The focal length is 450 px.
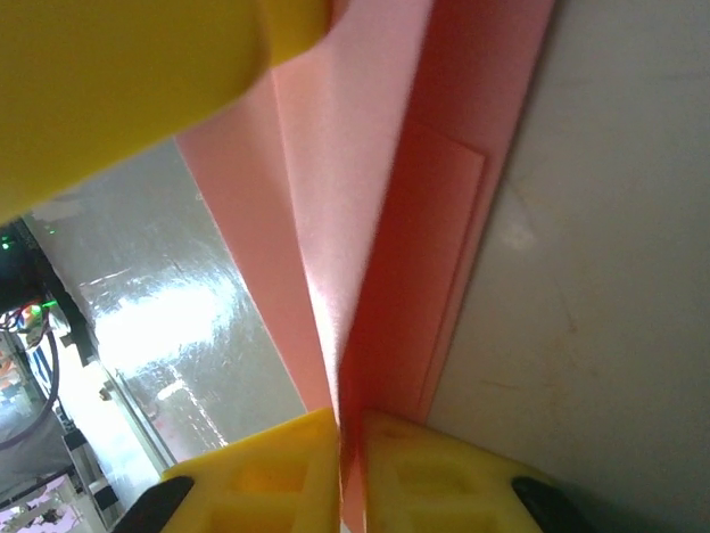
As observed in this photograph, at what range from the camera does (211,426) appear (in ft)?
0.600

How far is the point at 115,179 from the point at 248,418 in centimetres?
9.6

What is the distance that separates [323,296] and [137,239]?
11.2 cm

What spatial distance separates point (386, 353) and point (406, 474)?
1.9cm

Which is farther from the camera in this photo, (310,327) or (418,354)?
(310,327)

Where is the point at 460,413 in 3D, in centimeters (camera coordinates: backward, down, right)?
(-7.3, 2.4, 1.7)

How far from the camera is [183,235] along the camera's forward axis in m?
0.130

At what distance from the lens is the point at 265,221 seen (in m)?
0.094

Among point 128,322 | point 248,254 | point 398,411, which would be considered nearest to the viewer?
point 398,411

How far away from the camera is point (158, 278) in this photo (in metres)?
0.161

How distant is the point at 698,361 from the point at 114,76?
0.190 ft

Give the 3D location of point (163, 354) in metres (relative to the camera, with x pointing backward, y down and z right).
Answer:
(-0.196, 0.039, -0.085)

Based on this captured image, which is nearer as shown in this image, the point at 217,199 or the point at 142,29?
the point at 142,29

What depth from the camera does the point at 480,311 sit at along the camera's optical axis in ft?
0.206

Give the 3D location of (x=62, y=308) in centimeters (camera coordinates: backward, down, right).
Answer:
(-32.5, 3.1, -21.6)

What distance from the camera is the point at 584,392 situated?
2.20 inches

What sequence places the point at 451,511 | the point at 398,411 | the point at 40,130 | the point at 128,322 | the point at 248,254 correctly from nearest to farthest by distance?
the point at 40,130 → the point at 451,511 → the point at 398,411 → the point at 248,254 → the point at 128,322

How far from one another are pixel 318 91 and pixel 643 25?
0.039 meters

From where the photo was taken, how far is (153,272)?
164 mm

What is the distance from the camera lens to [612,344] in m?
0.051

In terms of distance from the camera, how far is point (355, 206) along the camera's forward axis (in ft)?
0.223

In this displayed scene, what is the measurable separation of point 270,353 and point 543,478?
0.072 m
